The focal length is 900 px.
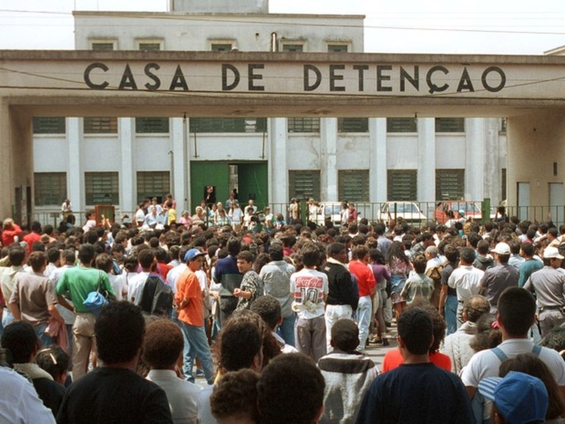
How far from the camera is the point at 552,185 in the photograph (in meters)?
29.3

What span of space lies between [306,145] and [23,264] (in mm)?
34221

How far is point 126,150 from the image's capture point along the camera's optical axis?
4491cm

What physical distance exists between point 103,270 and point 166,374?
582 centimetres

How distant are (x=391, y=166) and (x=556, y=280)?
35227 mm

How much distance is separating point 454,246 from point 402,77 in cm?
1304

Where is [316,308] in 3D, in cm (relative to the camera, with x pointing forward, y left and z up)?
(1158, -44, -124)

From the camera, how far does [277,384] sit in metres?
4.42

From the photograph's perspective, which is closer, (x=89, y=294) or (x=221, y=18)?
(x=89, y=294)

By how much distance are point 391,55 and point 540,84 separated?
4.75 m

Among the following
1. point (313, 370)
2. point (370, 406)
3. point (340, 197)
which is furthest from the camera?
point (340, 197)

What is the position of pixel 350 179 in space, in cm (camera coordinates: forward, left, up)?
(4656, -353, 168)

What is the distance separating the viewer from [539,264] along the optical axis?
1283cm

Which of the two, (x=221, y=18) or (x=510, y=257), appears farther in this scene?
(x=221, y=18)

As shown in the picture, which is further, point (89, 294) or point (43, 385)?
point (89, 294)

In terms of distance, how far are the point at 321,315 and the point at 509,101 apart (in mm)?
17214

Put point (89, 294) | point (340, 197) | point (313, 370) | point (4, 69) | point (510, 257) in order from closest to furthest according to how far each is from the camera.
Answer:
point (313, 370)
point (89, 294)
point (510, 257)
point (4, 69)
point (340, 197)

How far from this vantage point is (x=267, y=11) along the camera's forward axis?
49.4 m

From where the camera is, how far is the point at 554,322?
38.1 ft

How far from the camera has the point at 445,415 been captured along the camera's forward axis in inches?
211

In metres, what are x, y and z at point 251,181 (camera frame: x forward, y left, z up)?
(45.97, 1.60, 1.57)

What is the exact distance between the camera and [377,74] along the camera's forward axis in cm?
2631

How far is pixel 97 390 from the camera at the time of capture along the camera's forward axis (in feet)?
16.4
